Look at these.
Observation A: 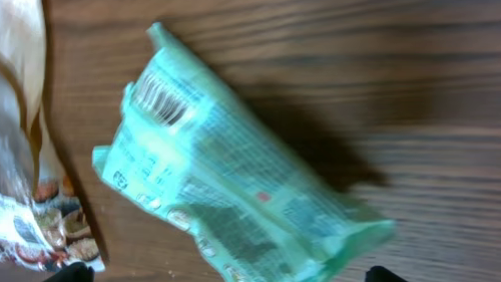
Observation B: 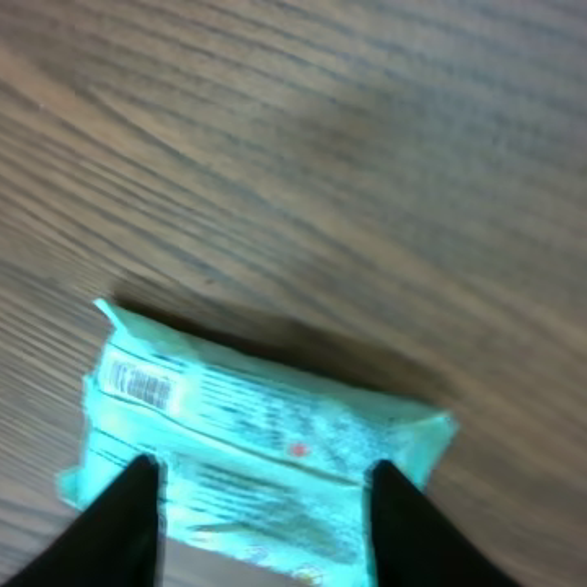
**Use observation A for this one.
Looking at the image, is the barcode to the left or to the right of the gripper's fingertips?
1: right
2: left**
2: left

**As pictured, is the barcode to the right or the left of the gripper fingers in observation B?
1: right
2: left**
2: left

